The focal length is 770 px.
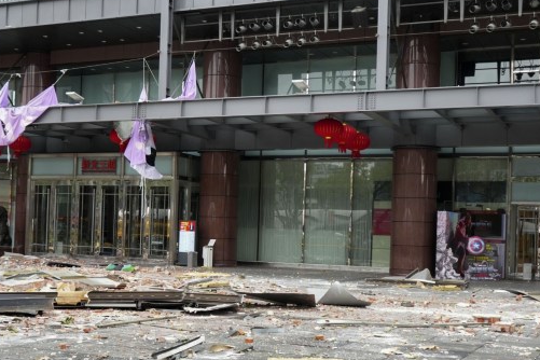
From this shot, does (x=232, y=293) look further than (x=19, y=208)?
No

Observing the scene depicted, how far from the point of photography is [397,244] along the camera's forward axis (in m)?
26.3

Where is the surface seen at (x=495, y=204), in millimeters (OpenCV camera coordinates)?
(7752, 853, 26777)

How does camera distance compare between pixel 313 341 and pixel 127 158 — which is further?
pixel 127 158

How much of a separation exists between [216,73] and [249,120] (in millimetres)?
3736

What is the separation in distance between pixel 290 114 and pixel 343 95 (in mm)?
1848

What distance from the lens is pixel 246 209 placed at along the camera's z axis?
101ft

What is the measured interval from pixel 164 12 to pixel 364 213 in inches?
405

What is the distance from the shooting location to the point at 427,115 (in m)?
24.0

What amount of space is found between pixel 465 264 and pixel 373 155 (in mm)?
5234

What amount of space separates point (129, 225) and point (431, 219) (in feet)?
38.3

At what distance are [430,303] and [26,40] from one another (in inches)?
823

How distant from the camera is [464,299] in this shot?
18.8 m

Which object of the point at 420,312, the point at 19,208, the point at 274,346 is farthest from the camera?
the point at 19,208

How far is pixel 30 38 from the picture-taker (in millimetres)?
30689

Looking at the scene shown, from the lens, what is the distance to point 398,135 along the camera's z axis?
26.4m

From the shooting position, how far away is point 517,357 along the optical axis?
10191 millimetres

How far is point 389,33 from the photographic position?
24.7 m

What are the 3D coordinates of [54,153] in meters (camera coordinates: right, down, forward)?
(-9.02, -1.10, 31.97)

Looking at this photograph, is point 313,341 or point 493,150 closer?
point 313,341

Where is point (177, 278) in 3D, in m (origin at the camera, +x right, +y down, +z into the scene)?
(-2.64, 2.81, 21.67)

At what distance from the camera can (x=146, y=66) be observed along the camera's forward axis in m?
29.9

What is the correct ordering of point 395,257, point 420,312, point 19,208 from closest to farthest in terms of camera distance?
point 420,312 → point 395,257 → point 19,208
